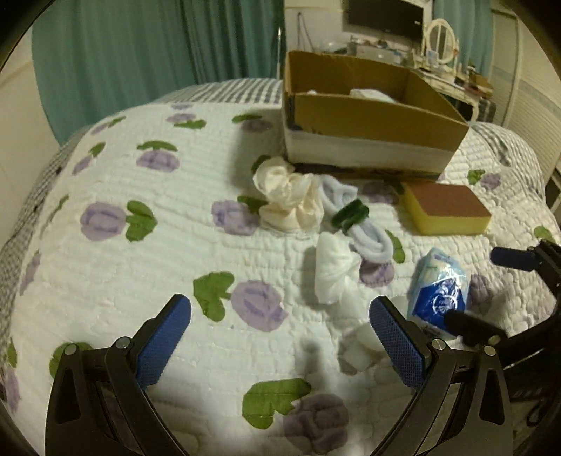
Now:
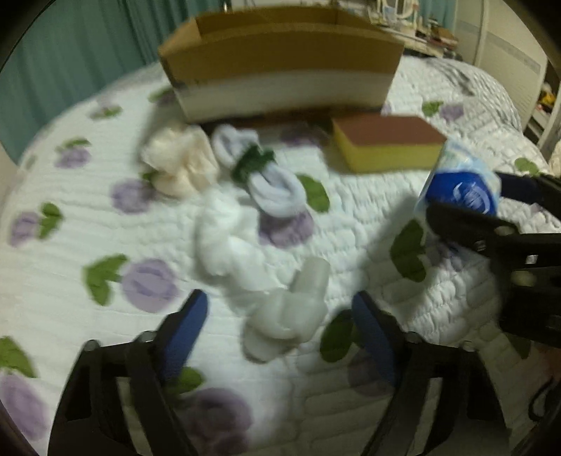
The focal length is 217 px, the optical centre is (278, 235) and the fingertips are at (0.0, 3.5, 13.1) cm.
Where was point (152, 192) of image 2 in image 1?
[255, 218]
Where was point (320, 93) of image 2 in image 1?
[401, 160]
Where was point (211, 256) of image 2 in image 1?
[327, 289]
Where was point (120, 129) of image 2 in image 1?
[207, 144]
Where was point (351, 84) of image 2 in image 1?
[424, 157]
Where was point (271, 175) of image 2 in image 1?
[367, 227]
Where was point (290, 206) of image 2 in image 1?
[383, 256]
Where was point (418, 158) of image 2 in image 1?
[466, 227]
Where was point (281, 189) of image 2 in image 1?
[376, 241]
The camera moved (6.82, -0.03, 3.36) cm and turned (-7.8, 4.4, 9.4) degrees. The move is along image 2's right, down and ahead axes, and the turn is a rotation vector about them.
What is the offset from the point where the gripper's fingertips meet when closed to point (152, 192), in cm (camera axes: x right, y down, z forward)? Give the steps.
In image 1: (255, 218)
Lens distortion: too large to triangulate
Estimated depth ≈ 16.5 cm
Right of the camera ≈ -11.1 cm
Down from the camera ≈ -3.9 cm
From the fingertips = (right, down, depth) - fingertips = (-11.1, -3.9, 16.5) - (0.0, 3.5, 13.1) = (-11.1, -7.4, 3.4) cm
Between the fingers? no
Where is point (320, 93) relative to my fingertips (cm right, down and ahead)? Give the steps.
In image 1: (401, 160)
Lens distortion: too large to triangulate
Estimated depth ≈ 17.3 cm
Right of the camera ≈ 4.1 cm
Down from the camera ≈ -13.7 cm
From the fingertips = (right, down, depth) - fingertips = (4.1, -13.7, 17.3) - (0.0, 3.5, 13.1) = (4.1, -17.2, 4.2) cm
Between the fingers? no
